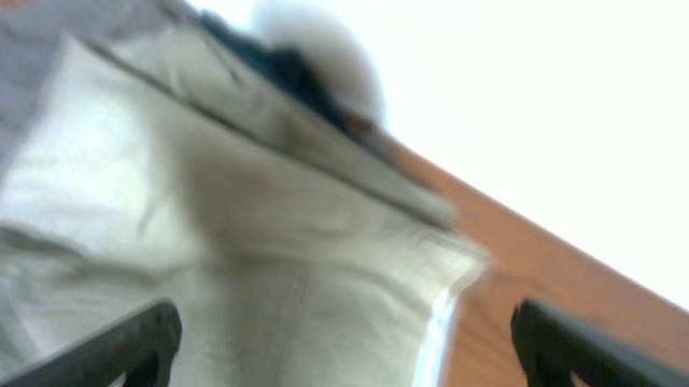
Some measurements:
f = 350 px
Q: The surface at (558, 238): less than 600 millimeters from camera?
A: yes
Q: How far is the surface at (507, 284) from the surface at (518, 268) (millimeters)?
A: 25 millimeters
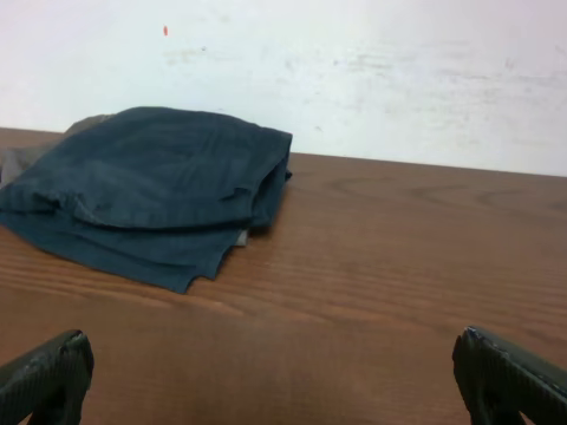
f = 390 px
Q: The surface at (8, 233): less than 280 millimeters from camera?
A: no
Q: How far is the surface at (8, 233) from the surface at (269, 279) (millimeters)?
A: 276 millimeters
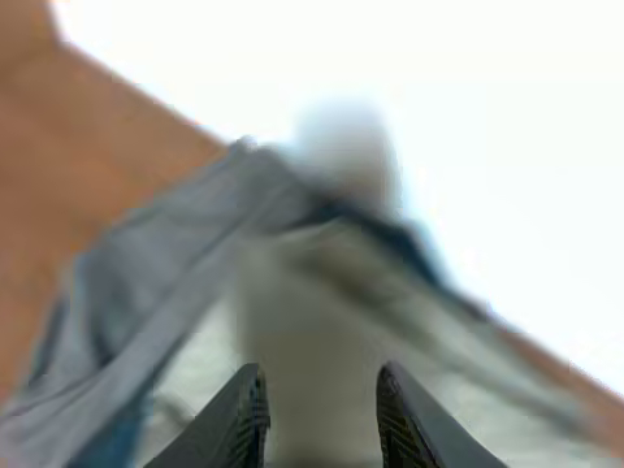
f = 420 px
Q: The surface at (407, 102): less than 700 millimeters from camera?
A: yes
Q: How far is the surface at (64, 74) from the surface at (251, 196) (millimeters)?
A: 215 millimeters
